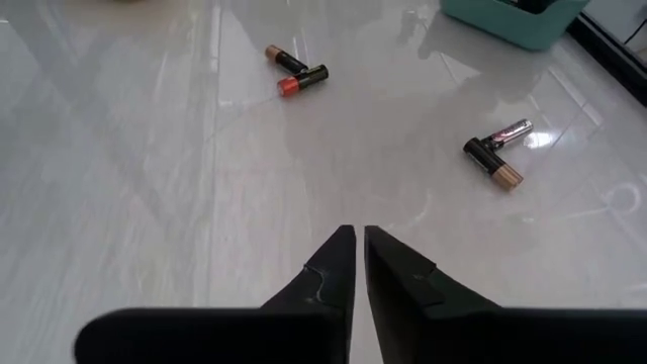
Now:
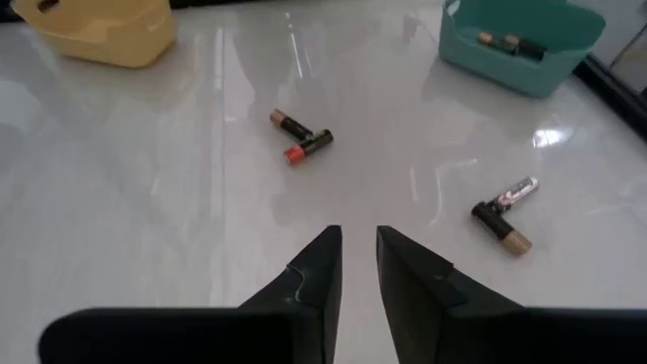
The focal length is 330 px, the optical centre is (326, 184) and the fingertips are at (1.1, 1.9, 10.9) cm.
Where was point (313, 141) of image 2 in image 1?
[308, 73]
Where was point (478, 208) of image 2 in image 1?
[471, 144]
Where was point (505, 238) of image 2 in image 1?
[496, 172]
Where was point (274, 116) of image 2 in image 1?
[270, 51]
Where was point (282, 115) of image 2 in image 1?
[278, 50]
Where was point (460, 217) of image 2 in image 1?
[452, 153]
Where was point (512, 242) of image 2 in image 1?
[502, 176]
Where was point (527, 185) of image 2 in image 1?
[521, 126]
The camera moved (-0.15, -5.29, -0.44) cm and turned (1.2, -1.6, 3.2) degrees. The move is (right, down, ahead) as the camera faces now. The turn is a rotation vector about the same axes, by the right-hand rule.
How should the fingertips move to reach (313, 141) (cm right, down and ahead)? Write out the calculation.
In image 1: (308, 73)
Lens distortion: small
With the camera's turn undone = (308, 73) rotated by (-1.2, 1.6, -3.2) degrees = (311, 82)
Disparity in y = 82 - 141 = -59 px
Pixels from centre = 82 - 184 = -102 px
Depth = (focal length * move down - pixels from centre * move ahead) / disparity = (330 * (-5.29) - (-102) * (-0.44)) / (-59) = (-1745.7 - 44.88) / (-59) = -1790.58 / (-59) = 30.3 cm
Right of the camera = (x - centre x) * depth / focal length = (313 - 326) * 30.3 / 330 = -1.2 cm
Down from the camera = (y - centre y) * depth / focal length = (141 - 184) * 30.3 / 330 = -3.9 cm
Offset = (right, down, depth) - fingertips = (-1.2, -3.9, 30.3) - (1.1, 1.9, 10.9) = (-2.3, -5.8, 19.4) cm
If I closed now, would that point be between the fingertips? no
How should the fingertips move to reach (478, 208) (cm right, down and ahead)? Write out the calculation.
In image 1: (471, 144)
Lens distortion: small
With the camera's turn undone = (471, 144) rotated by (-1.2, 1.6, -3.2) degrees = (479, 142)
Disparity in y = 142 - 208 = -66 px
Pixels from centre = 142 - 184 = -42 px
Depth = (focal length * move down - pixels from centre * move ahead) / disparity = (330 * (-5.29) - (-42) * (-0.44)) / (-66) = (-1745.7 - 18.48) / (-66) = -1764.18 / (-66) = 26.7 cm
Right of the camera: about 12.5 cm
Down from the camera: about 2.0 cm
Offset = (right, down, depth) - fingertips = (12.5, 2.0, 26.7) - (1.1, 1.9, 10.9) = (11.4, 0.1, 15.8) cm
If I closed now, would that point be between the fingertips? no
